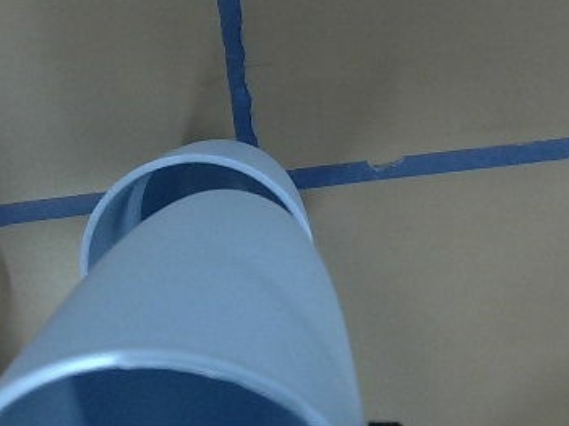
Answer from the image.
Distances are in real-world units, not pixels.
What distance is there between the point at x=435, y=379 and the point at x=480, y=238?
About 7 cm.

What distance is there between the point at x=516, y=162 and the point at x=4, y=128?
About 23 cm.

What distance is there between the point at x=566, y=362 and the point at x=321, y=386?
About 27 cm.

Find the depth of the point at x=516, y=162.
Depth: 34 cm.

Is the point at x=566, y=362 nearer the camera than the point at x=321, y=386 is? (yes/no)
no

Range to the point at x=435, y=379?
I'd say 37 cm.

